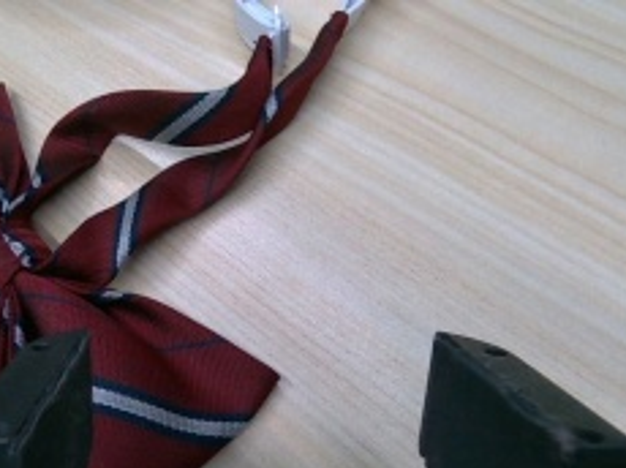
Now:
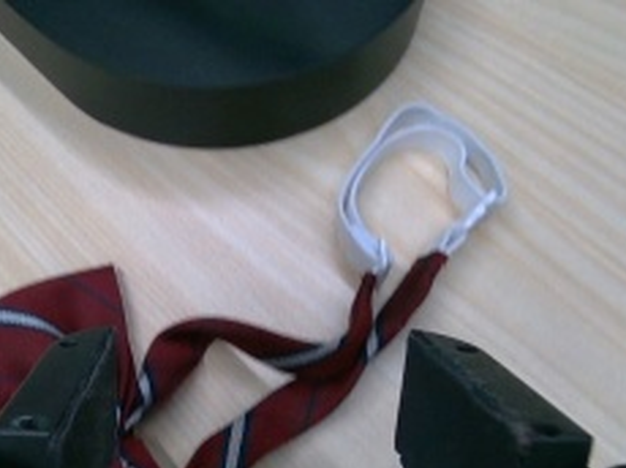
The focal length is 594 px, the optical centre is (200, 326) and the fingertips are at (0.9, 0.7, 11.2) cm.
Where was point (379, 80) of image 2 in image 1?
out of view
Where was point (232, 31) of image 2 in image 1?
out of view
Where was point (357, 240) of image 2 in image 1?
[253, 16]
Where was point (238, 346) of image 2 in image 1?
[131, 135]
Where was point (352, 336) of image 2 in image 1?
[248, 92]
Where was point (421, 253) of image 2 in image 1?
[322, 25]
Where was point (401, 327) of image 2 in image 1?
[307, 91]
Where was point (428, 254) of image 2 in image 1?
[329, 19]
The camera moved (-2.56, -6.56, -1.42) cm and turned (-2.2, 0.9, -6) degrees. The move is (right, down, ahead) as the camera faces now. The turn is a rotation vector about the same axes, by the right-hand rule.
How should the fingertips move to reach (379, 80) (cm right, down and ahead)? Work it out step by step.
Same point in image 1: out of view, so can't triangulate
Depth ≈ 20.2 cm
Right of the camera = (x − centre x) × depth ÷ focal length = (379 − 200) × 20.2 ÷ 594 = 6.1 cm
Down from the camera = (y − centre y) × depth ÷ focal length = (80 − 326) × 20.2 ÷ 594 = -8.4 cm
Offset = (right, down, depth) − fingertips = (6.1, -8.4, 20.2) − (0.9, 0.7, 11.2) = (5.2, -9.1, 9.0) cm
Would the fingertips close on that exact spot? no
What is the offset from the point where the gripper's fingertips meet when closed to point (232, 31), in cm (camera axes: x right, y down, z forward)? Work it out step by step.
Same point in image 1: out of view, so can't triangulate
Depth ≈ 22.0 cm
Right of the camera = (x − centre x) × depth ÷ focal length = (232 − 200) × 22.0 ÷ 594 = 1.2 cm
Down from the camera = (y − centre y) × depth ÷ focal length = (31 − 326) × 22.0 ÷ 594 = -10.9 cm
Offset = (right, down, depth) − fingertips = (1.2, -10.9, 22.0) − (0.9, 0.7, 11.2) = (0.3, -11.6, 10.8) cm
Would the fingertips close on that exact spot? no
